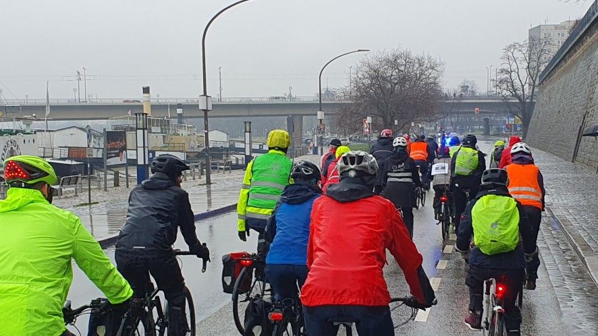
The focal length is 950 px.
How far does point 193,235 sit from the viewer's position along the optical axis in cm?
721

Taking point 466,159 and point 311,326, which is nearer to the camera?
point 311,326

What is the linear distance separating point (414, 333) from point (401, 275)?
393 centimetres

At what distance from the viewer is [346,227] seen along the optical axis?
16.0 feet

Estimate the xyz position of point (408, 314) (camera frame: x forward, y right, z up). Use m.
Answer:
(10.14, 1.16, -1.57)

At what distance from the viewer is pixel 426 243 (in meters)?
16.9

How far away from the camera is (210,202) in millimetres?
27934

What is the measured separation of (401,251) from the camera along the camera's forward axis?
5.03 metres

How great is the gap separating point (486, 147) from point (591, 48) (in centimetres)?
3320

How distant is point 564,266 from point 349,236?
10.1 m

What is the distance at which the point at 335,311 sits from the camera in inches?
187

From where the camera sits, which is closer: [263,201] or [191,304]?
[191,304]

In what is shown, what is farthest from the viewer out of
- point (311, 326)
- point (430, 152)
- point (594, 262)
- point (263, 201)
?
point (430, 152)

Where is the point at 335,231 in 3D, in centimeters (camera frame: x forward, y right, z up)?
(491, 18, -33)

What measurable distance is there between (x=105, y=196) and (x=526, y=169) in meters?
25.9

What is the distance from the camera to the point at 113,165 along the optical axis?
245 ft

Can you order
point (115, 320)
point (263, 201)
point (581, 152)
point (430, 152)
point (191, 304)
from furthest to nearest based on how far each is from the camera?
point (581, 152)
point (430, 152)
point (263, 201)
point (191, 304)
point (115, 320)

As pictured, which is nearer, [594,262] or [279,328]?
[279,328]

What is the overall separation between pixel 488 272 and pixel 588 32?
44.8m

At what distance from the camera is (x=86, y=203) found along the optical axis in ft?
97.3

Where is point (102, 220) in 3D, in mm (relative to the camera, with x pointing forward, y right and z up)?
(22285, -4651, -1254)

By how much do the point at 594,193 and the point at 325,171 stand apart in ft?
41.8

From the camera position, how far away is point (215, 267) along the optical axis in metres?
14.3
